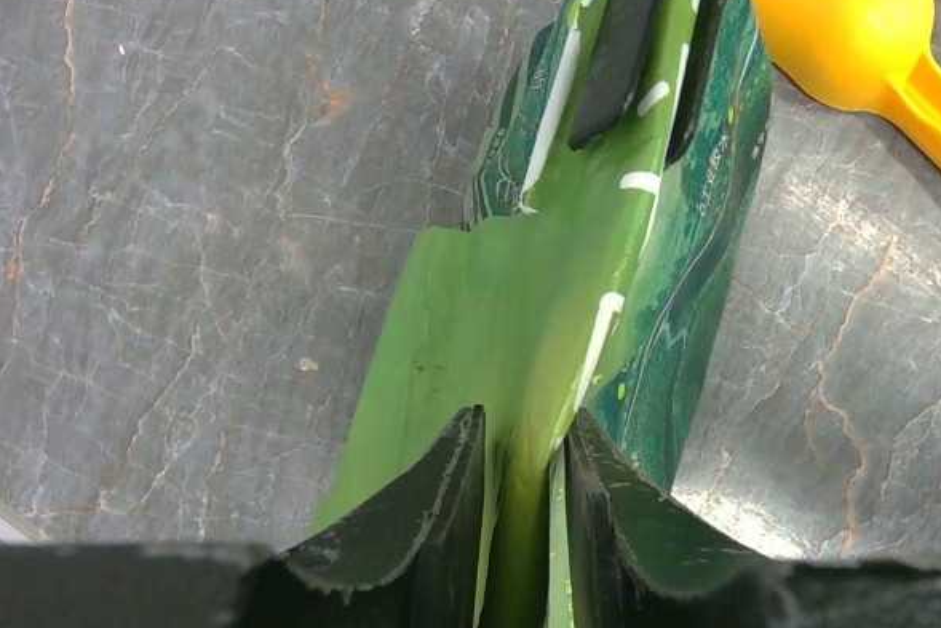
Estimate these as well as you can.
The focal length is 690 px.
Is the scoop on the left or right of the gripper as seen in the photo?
For the scoop, it's right.
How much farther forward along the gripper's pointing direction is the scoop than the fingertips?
Roughly 196 millimeters ahead of the tips.
